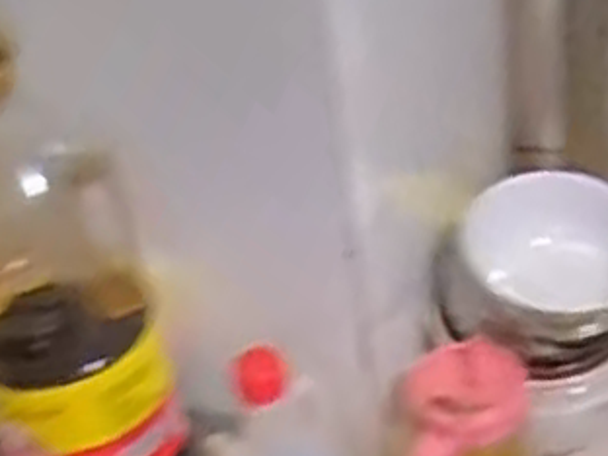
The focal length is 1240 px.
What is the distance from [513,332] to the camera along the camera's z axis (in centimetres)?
77.1

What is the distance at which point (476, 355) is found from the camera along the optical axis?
745 mm

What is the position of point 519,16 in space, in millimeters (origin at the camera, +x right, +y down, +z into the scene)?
(173, -171, 987)

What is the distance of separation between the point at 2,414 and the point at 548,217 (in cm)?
36.6

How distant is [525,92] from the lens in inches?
41.28

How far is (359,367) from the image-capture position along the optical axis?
744mm

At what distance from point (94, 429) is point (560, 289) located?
1.121ft

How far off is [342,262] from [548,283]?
0.214m

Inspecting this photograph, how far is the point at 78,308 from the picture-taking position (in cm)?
69.1

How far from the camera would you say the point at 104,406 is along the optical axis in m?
0.694

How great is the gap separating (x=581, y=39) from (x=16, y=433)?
53.3cm

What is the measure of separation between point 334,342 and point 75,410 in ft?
0.494

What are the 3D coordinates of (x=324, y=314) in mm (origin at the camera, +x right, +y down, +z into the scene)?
(12, 50, 719)

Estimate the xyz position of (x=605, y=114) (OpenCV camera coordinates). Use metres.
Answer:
(0.250, -0.095, 1.013)

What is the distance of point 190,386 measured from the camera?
78.2 centimetres

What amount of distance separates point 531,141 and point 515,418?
40.4 cm

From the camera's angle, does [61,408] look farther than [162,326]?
No

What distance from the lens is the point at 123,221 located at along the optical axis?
27.34 inches

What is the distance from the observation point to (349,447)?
0.753 meters
